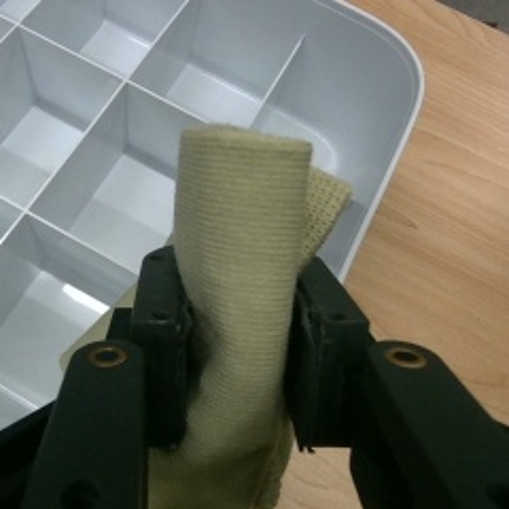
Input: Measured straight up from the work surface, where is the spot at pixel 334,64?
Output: Its height is 0.049 m.
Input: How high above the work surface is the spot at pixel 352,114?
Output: Its height is 0.029 m.
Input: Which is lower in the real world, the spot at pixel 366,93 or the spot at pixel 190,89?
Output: It's the spot at pixel 190,89.
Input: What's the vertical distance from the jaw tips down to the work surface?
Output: I'd estimate 0.127 m.
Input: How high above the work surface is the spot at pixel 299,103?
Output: Its height is 0.016 m.
